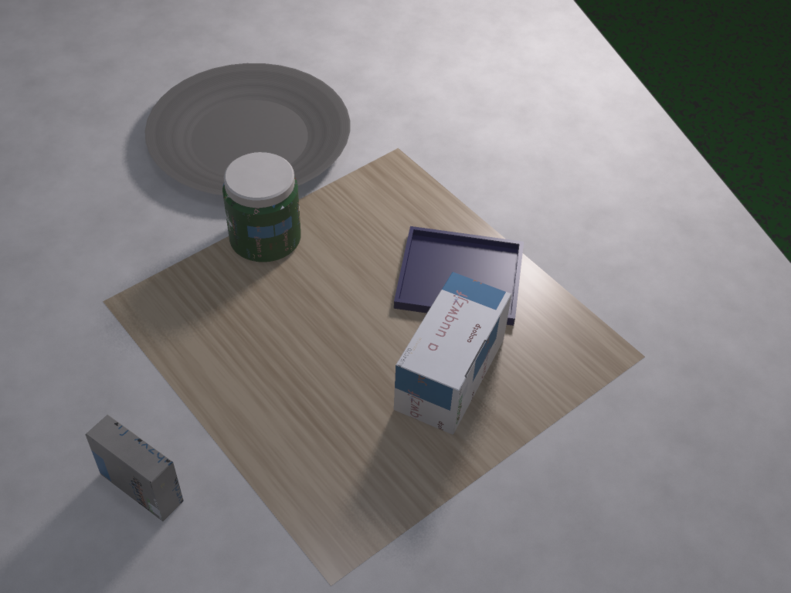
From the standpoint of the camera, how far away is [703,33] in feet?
8.41

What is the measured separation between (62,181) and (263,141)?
0.25m

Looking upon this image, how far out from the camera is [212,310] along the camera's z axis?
1.09 metres

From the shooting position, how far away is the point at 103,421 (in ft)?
3.00

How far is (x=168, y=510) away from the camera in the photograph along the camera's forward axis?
92.8 cm

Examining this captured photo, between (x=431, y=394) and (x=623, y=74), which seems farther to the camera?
(x=623, y=74)

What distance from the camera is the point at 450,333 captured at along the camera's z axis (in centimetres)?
98.4

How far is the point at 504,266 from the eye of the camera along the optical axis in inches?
45.03

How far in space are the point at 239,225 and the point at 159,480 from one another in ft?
1.05

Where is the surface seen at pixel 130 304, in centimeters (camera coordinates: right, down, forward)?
(-28.7, 0.9, 109.6)

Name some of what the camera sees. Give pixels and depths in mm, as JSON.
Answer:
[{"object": "tray", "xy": [460, 257], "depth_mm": 1150}, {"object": "box", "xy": [135, 467], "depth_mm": 885}]

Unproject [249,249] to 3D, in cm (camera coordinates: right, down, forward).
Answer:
(-16.1, -5.3, 112.0)

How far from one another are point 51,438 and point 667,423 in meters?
0.61

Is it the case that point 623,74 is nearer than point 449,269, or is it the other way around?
point 449,269

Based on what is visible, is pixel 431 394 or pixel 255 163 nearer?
pixel 431 394

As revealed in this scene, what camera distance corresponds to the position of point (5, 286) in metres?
1.11

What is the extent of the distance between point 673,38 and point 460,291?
5.815 feet

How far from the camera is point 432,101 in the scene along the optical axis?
1.33 meters
